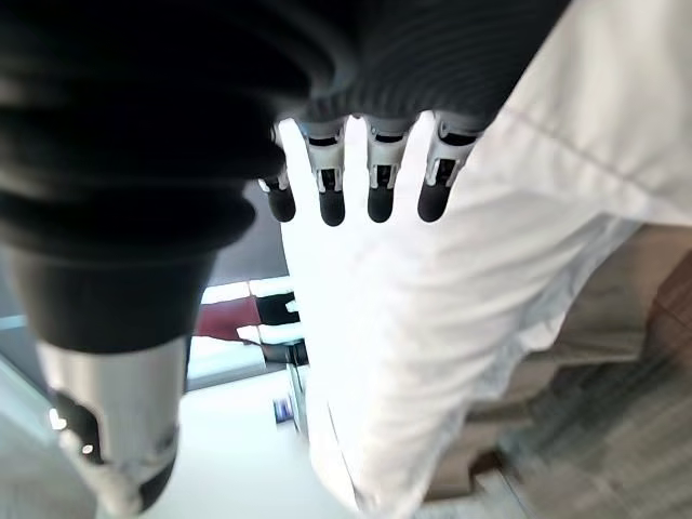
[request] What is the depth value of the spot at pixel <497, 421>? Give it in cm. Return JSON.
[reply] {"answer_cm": 61.3}
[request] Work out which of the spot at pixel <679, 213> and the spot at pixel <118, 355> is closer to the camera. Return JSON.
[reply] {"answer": "spot at pixel <118, 355>"}
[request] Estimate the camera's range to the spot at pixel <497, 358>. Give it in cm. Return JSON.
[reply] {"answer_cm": 41.1}
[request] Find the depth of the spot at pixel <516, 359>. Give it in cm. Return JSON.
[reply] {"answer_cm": 41.8}
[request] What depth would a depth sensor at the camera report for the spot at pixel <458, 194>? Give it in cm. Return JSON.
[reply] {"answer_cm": 27.9}
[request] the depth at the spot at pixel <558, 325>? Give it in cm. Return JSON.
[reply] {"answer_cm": 35.5}
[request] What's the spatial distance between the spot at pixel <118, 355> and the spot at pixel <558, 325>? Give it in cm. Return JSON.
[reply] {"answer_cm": 40.1}
